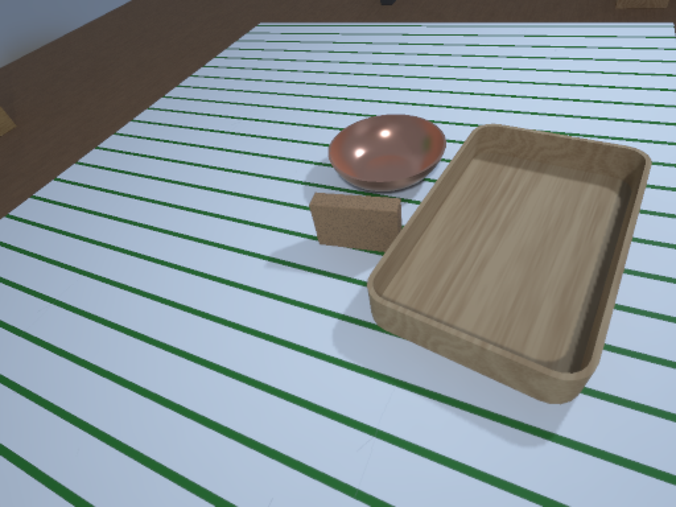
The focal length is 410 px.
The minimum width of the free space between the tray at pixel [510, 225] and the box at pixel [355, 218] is 0.6cm.
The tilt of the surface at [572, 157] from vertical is 0°.
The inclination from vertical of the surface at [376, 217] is 1°.
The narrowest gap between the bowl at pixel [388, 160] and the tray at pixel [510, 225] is 1.2cm.
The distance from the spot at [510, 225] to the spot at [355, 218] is 16.0cm.
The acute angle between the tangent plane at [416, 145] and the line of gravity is 49°.
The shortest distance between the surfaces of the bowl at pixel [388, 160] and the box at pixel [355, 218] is 4.4cm.
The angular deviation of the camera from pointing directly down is 43°.
